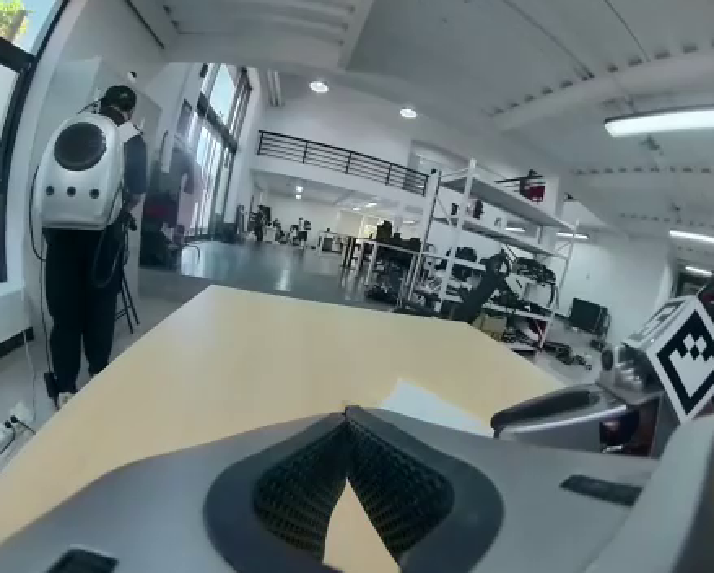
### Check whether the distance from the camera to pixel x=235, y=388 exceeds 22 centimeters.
yes

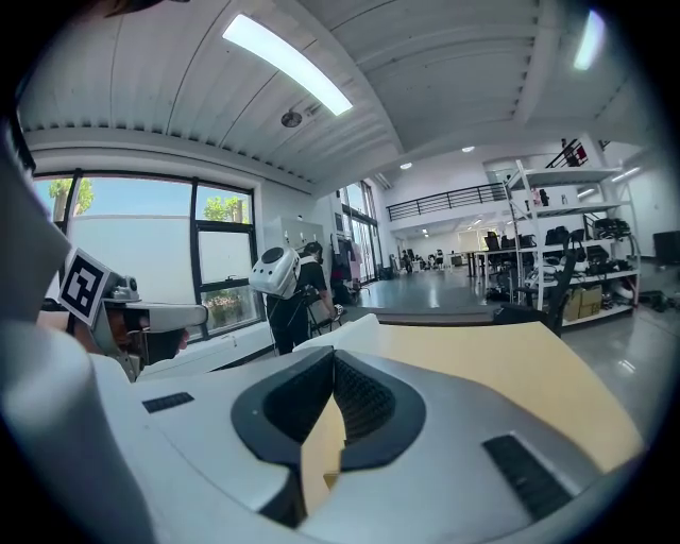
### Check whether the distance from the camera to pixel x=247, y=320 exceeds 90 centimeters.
yes

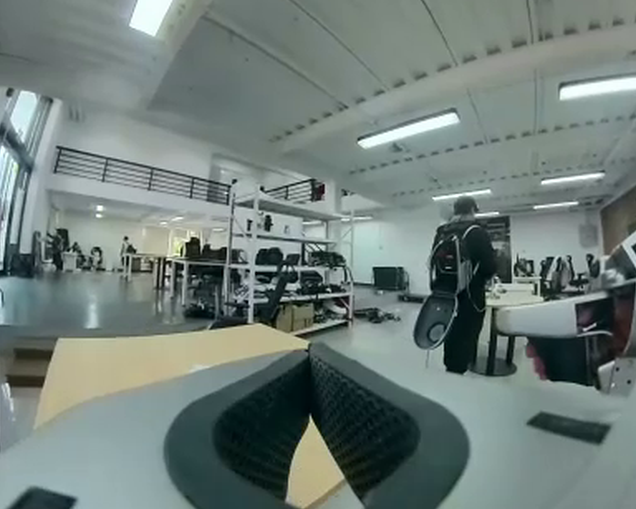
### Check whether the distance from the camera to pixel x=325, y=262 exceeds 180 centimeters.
yes

